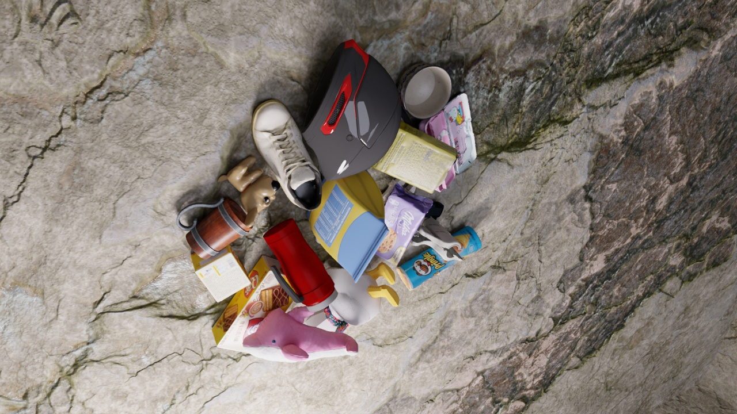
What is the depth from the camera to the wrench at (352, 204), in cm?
124.6
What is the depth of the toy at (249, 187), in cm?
104.7
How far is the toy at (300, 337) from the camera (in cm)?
120.8
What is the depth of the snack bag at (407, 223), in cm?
124.1
